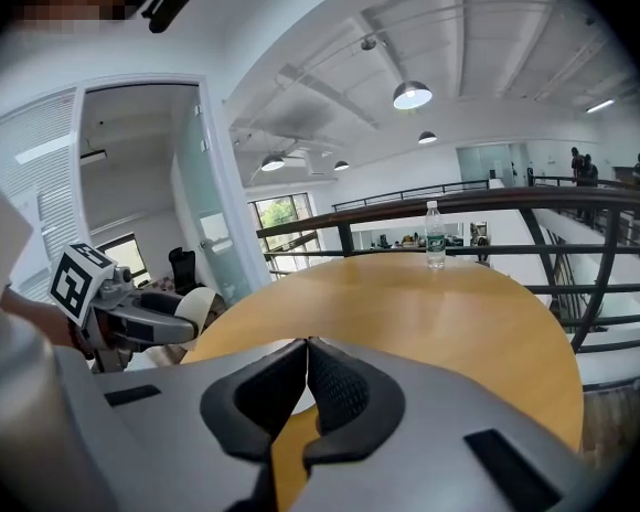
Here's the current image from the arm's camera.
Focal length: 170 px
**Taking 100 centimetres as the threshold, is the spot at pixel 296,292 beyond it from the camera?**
no

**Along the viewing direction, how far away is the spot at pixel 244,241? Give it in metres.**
The spot at pixel 244,241 sits about 1.184 metres away.

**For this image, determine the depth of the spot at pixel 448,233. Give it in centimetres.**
Close to 449.5 centimetres.

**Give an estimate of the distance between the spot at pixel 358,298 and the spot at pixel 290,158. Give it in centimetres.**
About 432.1 centimetres, straight-line.

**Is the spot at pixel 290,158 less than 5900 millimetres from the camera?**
yes

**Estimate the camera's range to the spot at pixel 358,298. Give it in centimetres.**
50.3 centimetres from the camera.

